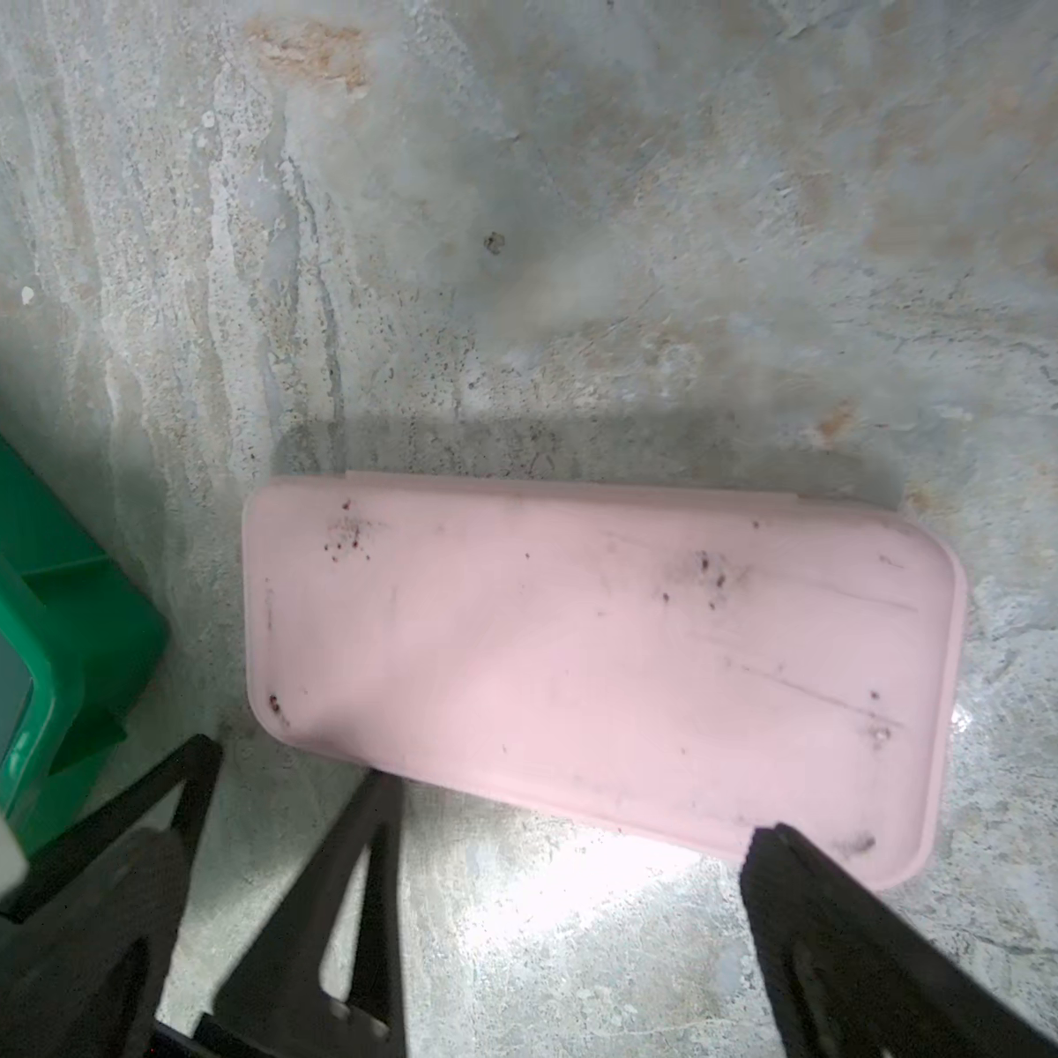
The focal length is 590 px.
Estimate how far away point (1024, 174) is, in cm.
13.5
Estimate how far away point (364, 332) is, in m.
0.202
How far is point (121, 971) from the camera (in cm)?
8.3
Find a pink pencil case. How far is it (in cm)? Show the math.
Position in the image: (664, 663)
Endpoints: (246, 610), (952, 708)
Size in pixels = √((952 - 246)² + (708 - 610)²) = 713 px
Actual size ≈ 19.0 cm
Distance from the camera = focal length · actual size / size in pixels = 590 · 19.0 / 713 = 15.7 cm
